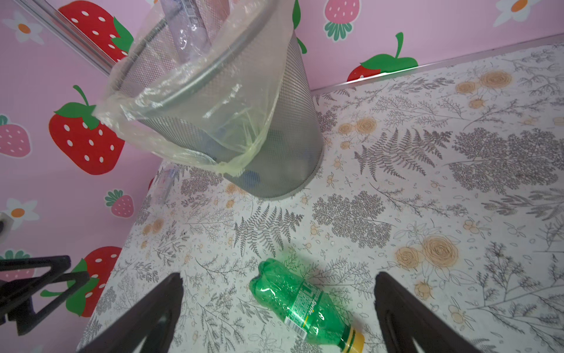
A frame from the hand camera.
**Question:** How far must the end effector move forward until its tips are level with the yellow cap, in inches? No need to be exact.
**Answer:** 3

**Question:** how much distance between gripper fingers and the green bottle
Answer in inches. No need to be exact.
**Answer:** 8

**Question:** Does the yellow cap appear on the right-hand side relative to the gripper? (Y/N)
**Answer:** Y

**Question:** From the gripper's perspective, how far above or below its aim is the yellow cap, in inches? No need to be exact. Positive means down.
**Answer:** +8

